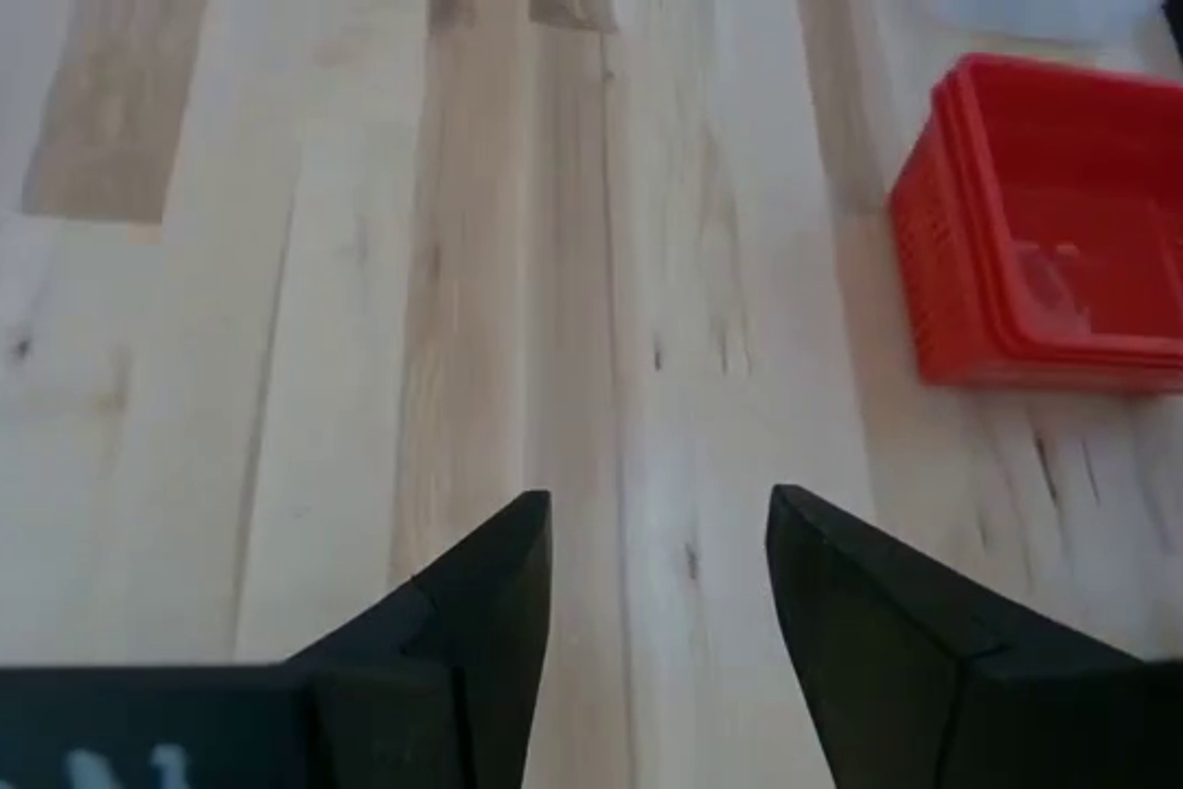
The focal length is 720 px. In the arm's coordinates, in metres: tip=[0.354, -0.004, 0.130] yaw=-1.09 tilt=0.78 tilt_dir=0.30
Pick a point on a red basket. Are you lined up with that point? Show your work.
Red basket: at (1092, 242)
Going straight down, the gripper lands at: (555, 623)
Error right in the picture: about 0.235 m
Error up in the picture: about 0.165 m
Picture right, in the arm's axes = (cos(yaw), sin(yaw)) = (cos(-1.09), sin(-1.09)) = (0.462, -0.887)
Picture up, in the arm's axes = (-sin(yaw), cos(yaw)) = (0.887, 0.462)
Move = error right * picture right + error up * picture up = 0.235 * (0.462, -0.887) + 0.165 * (0.887, 0.462) = (0.255, -0.132) m
Target = tip + move = (0.354, -0.004) + (0.255, -0.132) = (0.609, -0.136) m
Distance to move = sqrt(0.255^2 + (-0.132)^2) = 0.287 m
Lined up (within 0.02 m)? 0.287 >= 0.02, so no
